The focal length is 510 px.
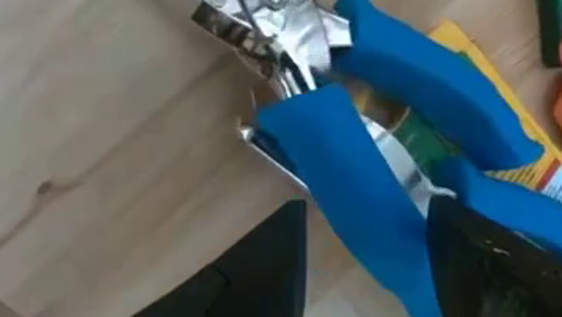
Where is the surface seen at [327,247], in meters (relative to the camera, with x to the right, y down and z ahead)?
(0.015, 0.027, 0.157)

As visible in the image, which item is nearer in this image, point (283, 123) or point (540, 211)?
point (283, 123)

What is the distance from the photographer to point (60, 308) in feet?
0.419

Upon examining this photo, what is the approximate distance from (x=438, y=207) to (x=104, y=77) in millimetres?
80

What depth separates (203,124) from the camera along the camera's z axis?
132 millimetres

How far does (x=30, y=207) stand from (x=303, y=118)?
0.065 metres

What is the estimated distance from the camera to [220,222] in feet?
0.460

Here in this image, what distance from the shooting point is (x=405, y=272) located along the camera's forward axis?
120mm

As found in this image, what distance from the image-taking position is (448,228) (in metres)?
0.090

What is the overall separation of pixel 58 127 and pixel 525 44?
0.500 ft

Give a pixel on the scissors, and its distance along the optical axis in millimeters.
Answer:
(339, 112), 111 millimeters

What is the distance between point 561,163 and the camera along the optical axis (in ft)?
0.547

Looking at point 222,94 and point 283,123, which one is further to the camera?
point 222,94

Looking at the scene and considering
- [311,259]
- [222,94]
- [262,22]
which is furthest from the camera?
[311,259]

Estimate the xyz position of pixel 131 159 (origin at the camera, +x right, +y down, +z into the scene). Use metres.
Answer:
(-0.036, 0.000, 0.127)

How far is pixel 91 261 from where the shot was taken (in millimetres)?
128

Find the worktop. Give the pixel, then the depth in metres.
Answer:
(8, 112), 0.114 metres

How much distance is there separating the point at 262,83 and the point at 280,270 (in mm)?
70

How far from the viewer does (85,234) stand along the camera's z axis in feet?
0.415
